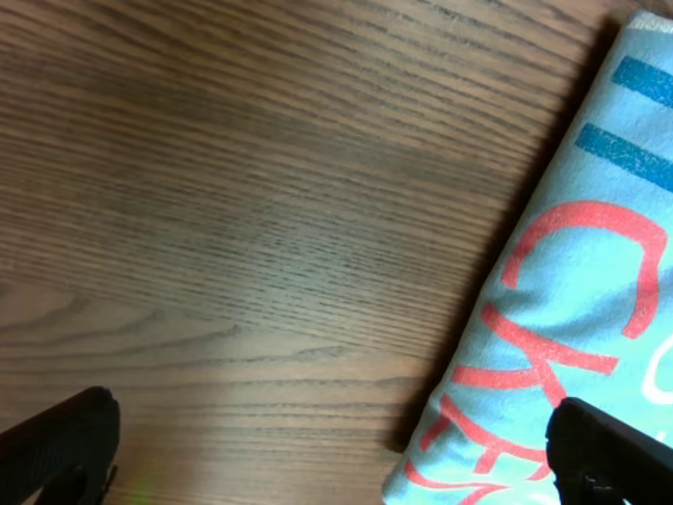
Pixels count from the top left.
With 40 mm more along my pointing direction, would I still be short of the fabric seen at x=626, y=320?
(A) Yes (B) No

(A)

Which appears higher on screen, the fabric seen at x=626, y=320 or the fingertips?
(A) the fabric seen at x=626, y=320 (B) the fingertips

(A)

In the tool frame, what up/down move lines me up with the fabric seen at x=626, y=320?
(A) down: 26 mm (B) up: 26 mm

(A)

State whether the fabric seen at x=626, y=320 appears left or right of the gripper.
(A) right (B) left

(A)

